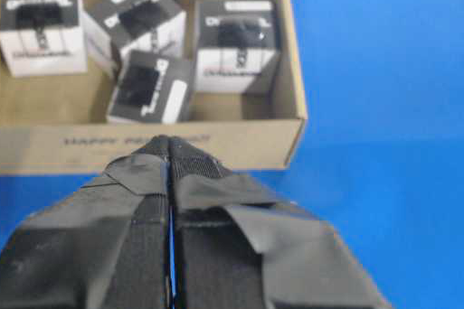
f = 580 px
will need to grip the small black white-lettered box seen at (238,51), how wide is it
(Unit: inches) Around 2.2 in, I'd say.
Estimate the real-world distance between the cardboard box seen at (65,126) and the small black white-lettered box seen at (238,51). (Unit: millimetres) approx 127 mm
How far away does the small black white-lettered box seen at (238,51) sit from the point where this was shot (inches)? 15.2 in.
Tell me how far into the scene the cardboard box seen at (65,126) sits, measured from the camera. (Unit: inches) The camera is 13.4 in from the cardboard box seen at (65,126).
